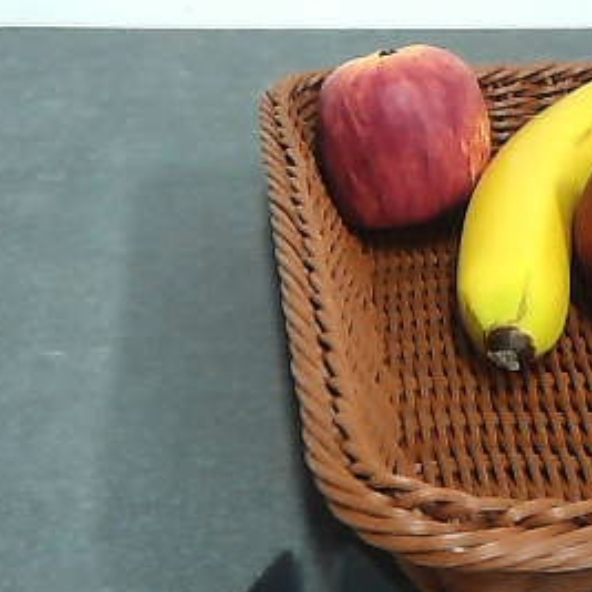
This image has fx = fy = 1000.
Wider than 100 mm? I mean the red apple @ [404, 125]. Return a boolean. False
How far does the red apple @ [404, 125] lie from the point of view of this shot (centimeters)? 38.1 cm
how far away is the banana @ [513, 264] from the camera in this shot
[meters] 0.336 m
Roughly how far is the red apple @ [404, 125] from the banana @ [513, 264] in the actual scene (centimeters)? 7.9 cm
